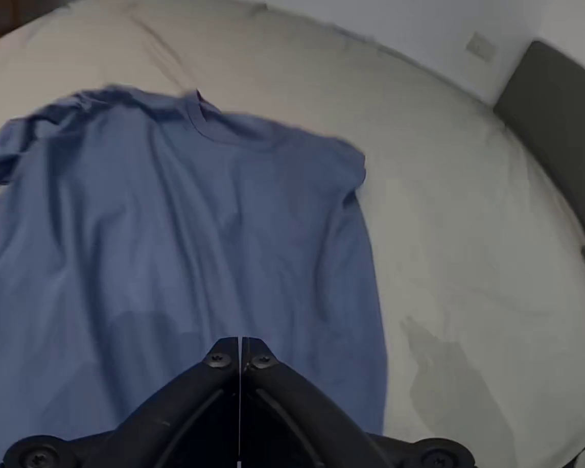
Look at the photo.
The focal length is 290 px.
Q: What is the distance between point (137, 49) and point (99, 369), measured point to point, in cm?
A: About 52.5 cm.
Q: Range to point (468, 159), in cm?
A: 61.2 cm, roughly.
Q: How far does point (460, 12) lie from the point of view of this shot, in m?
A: Around 0.934 m.
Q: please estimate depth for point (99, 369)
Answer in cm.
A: That's 15.3 cm.
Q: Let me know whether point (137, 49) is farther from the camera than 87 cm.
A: No
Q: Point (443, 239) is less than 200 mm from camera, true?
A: No
